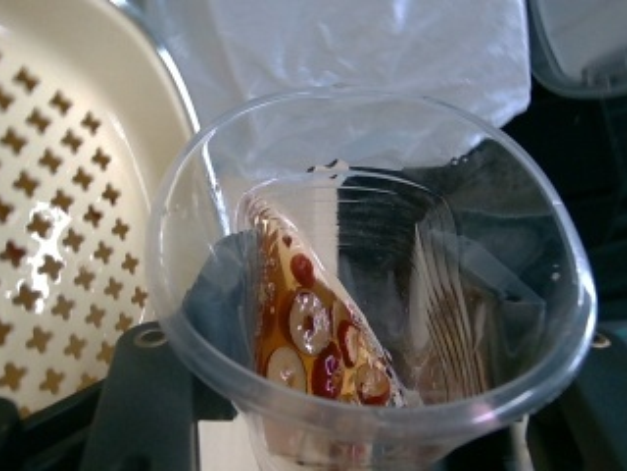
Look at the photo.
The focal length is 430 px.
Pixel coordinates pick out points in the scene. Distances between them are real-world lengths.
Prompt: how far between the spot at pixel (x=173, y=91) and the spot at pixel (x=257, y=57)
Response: About 6.2 centimetres

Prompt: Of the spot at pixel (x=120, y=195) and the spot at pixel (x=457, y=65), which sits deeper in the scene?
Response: The spot at pixel (x=457, y=65)

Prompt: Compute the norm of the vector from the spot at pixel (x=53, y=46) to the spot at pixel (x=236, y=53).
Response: About 8.5 centimetres

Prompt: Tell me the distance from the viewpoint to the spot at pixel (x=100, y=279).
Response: About 14.1 centimetres

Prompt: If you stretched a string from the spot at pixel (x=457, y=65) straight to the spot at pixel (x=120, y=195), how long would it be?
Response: About 15.5 centimetres

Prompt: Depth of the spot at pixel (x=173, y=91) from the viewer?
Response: About 15.2 centimetres

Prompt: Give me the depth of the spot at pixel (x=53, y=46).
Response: About 13.4 centimetres

